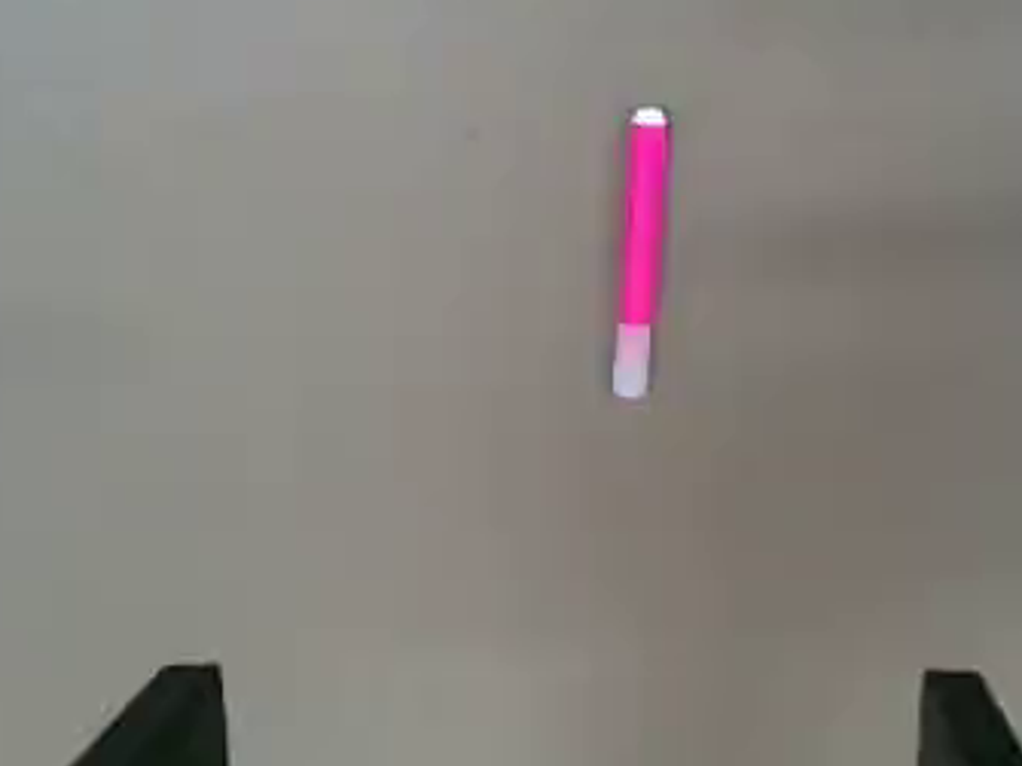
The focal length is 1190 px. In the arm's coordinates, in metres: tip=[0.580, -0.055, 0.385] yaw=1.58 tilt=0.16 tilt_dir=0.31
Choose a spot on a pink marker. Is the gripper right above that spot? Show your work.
Pink marker: at (648, 166)
Going straight down, the gripper lands at: (597, 178)
Error right in the picture ≈ 0.023 m
Error up in the picture ≈ 0.007 m
Picture right, in the arm's axes = (cos(yaw), sin(yaw)) = (cos(1.58), sin(1.58)) = (-0.009, 1.000)
Picture up, in the arm's axes = (-sin(yaw), cos(yaw)) = (-1.000, -0.009)
Move = error right × picture right + error up × picture up = 0.023 × (-0.009, 1.000) + 0.007 × (-1.000, -0.009) = (-0.007, 0.023) m
Target = tip + move = (0.580, -0.055) + (-0.007, 0.023) = (0.573, -0.032) m
Distance to move = √((-0.007)² + 0.023²) = 0.024 m
Lined up (within 0.02 m)? 0.024 ≥ 0.02, so no
